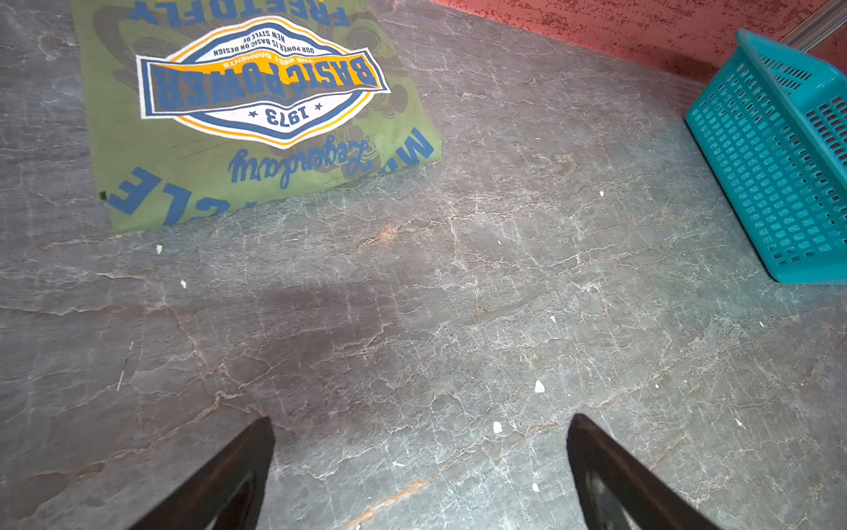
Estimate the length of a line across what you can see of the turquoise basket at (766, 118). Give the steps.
Physical span: about 30.8 cm
Opposite edges: (766, 39), (766, 266)
Span in pixels = 266 - 39 = 227 px
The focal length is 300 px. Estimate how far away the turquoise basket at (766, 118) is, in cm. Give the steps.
Depth = focal length * physical span / span in pixels = 300 * 30.8 / 227 = 40.7 cm
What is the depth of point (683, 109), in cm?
50.7
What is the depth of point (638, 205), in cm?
36.8
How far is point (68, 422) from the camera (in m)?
0.155
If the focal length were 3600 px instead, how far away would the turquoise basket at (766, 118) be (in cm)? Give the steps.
Depth = focal length * physical span / span in pixels = 3600 * 30.8 / 227 = 488.5 cm
